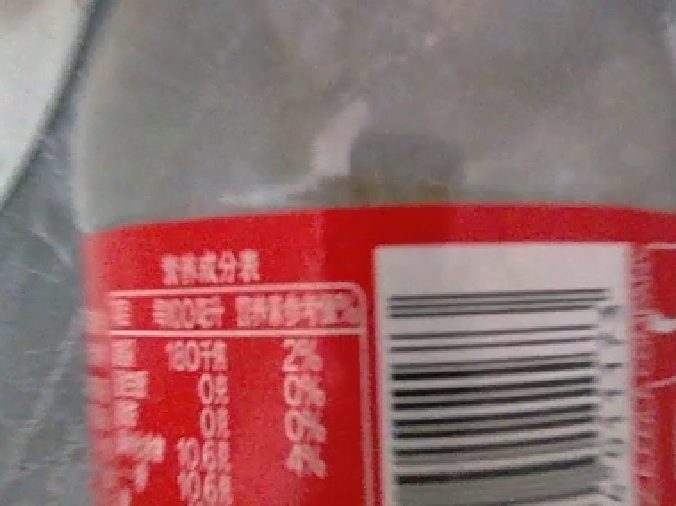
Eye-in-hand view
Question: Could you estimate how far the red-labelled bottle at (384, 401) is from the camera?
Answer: 5.4 cm

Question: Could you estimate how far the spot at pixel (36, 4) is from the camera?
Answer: 11.5 cm

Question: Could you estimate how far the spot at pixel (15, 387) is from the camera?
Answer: 13.3 cm

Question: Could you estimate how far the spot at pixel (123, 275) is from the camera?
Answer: 6.6 cm

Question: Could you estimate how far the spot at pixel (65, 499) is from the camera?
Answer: 12.9 cm

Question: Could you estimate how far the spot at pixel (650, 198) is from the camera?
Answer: 9.6 cm

